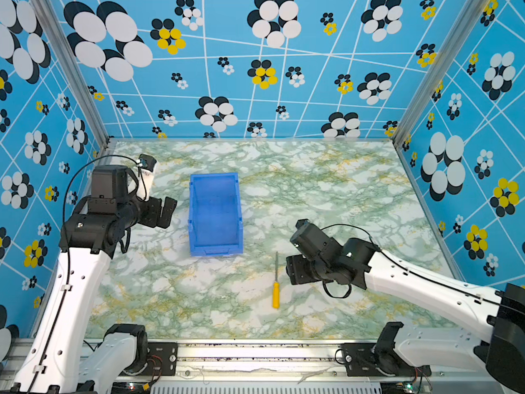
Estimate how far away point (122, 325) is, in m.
0.685
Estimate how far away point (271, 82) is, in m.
1.076
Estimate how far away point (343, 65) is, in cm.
102.5
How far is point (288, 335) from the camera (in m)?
0.789
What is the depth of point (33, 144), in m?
0.848
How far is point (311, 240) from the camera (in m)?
0.621
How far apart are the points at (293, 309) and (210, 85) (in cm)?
75.9
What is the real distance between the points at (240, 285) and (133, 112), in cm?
74.1
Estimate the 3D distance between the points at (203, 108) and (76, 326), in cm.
86.7
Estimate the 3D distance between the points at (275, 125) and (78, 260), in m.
0.919
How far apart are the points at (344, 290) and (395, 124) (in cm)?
70.0
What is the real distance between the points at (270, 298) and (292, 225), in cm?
24.1
